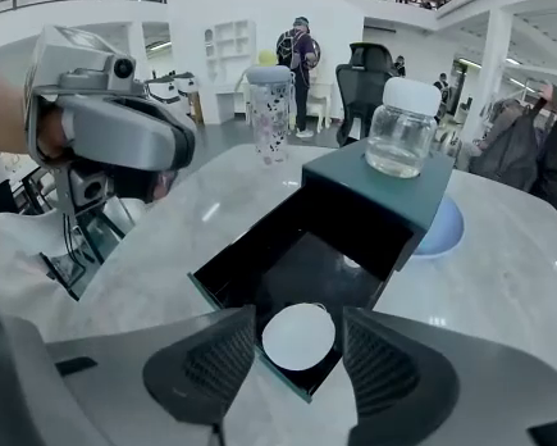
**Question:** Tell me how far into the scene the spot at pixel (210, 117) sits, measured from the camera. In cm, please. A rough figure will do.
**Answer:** ~344 cm

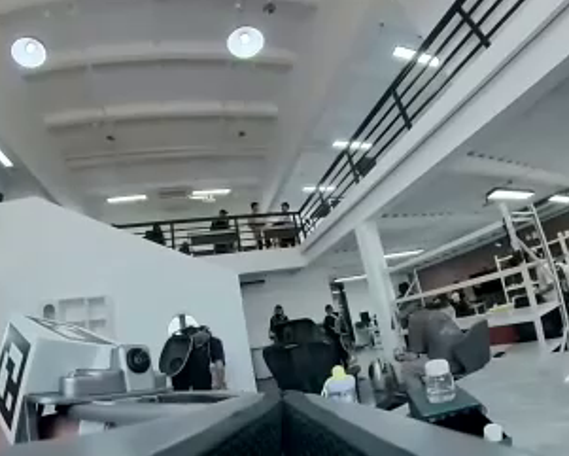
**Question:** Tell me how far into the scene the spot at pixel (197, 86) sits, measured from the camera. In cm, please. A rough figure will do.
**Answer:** ~555 cm

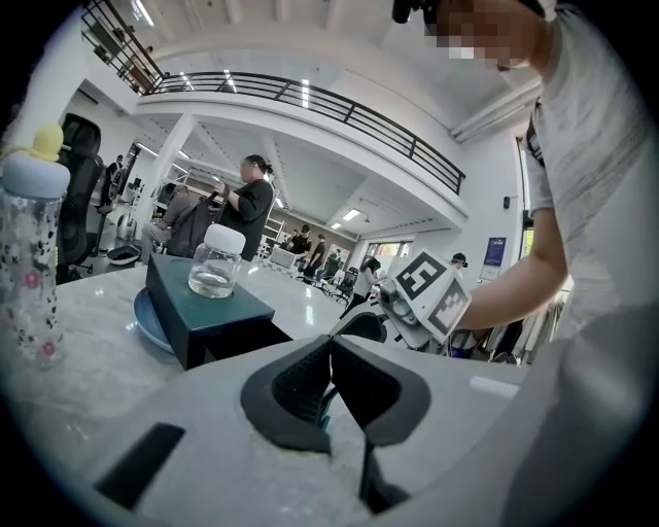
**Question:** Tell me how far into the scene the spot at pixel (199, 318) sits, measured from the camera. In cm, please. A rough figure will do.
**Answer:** ~15 cm

